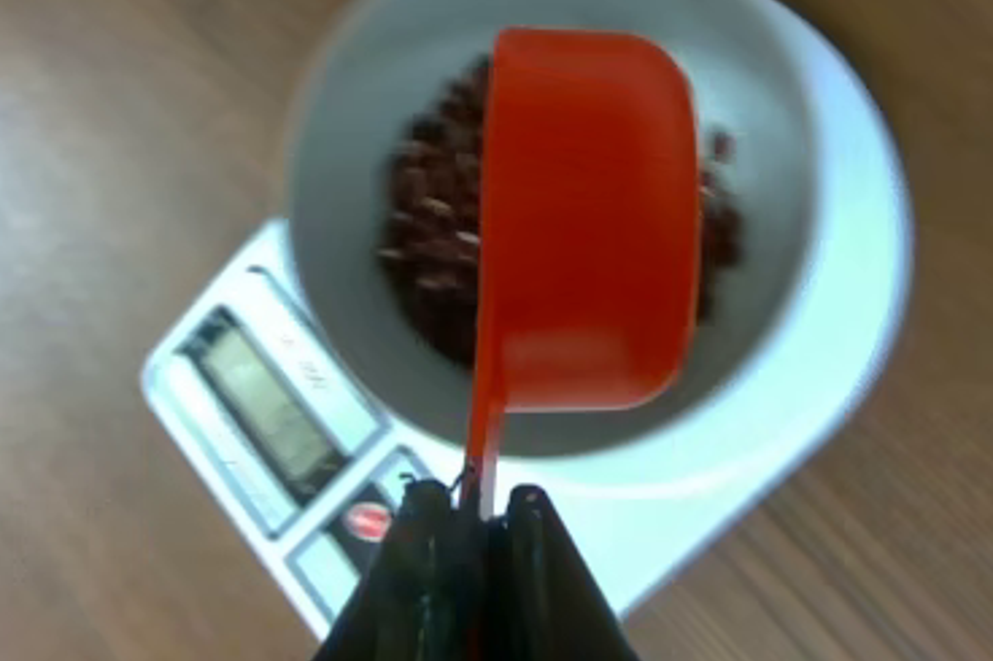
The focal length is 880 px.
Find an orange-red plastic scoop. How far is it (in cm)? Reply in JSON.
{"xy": [592, 211], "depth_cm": 9.4}
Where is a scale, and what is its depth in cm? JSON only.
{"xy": [303, 454], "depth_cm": 26.7}
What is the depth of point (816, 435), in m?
0.23
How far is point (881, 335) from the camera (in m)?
0.22
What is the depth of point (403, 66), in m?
0.22
